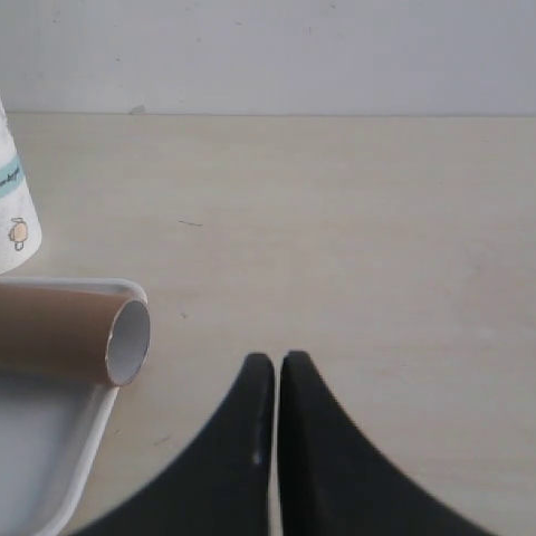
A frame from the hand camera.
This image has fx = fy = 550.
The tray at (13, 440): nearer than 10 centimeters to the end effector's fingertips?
no

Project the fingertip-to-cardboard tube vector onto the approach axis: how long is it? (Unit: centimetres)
16.9 centimeters

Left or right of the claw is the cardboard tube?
left

